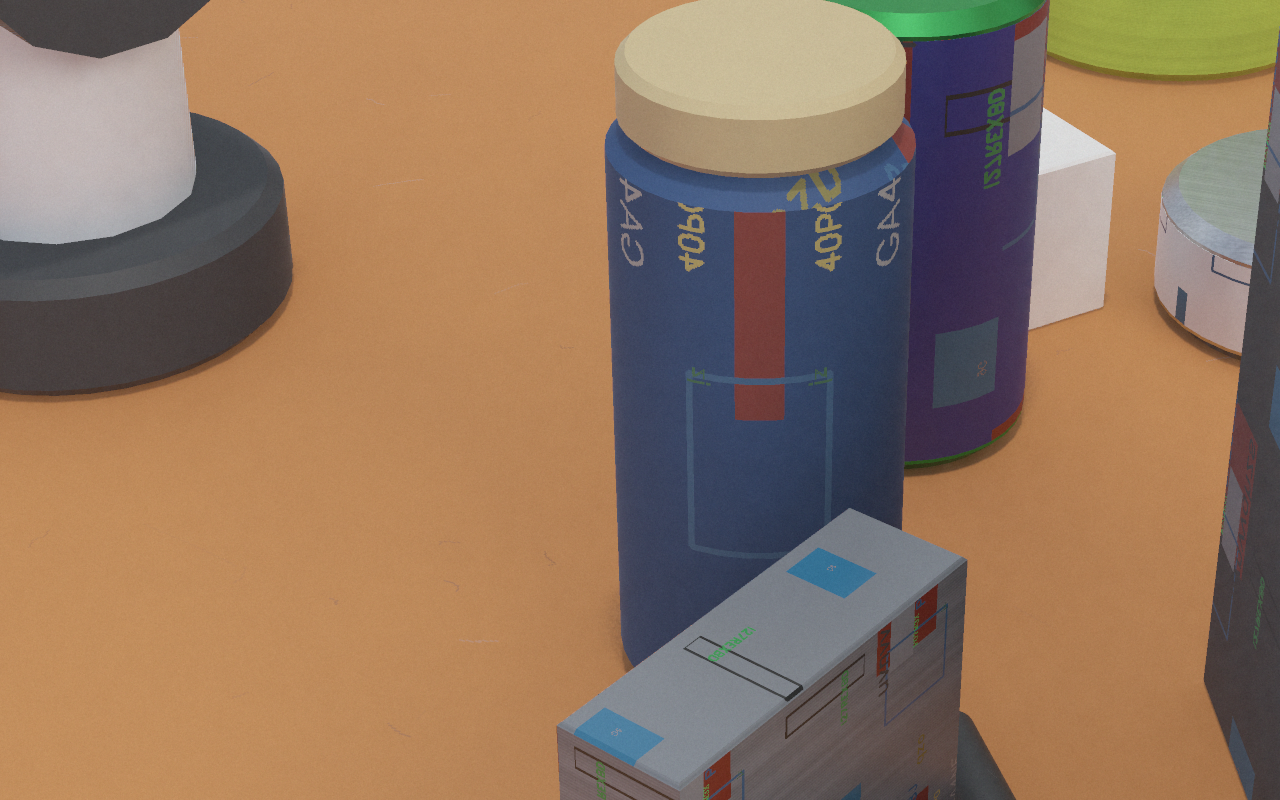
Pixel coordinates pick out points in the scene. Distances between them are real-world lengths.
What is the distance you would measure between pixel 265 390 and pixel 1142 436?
228mm

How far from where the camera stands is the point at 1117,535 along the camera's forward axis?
61.1 centimetres

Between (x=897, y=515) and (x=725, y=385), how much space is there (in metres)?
0.061

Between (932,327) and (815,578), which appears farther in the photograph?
(932,327)

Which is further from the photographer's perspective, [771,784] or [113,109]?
[113,109]

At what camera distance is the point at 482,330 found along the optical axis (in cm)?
70.0

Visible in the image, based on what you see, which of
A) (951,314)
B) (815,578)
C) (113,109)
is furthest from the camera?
(113,109)

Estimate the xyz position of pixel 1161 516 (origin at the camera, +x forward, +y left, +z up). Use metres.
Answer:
(0.617, -0.126, -0.028)

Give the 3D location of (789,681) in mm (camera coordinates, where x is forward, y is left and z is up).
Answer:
(443, -26, -49)

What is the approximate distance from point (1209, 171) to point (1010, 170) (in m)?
0.117

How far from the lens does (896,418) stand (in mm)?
527

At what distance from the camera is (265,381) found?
0.680 meters

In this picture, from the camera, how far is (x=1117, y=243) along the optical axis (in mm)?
734

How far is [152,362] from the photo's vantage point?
0.674m

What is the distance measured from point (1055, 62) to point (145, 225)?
318mm

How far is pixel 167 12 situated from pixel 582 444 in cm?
15.1

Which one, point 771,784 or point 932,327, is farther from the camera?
point 932,327

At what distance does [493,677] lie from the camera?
0.570m

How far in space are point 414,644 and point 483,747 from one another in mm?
41

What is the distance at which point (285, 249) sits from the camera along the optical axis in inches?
27.92

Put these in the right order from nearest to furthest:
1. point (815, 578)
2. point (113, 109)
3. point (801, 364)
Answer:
1. point (815, 578)
2. point (801, 364)
3. point (113, 109)

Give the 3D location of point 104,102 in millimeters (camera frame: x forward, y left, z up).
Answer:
(659, 138, 77)

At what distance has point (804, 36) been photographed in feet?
1.648
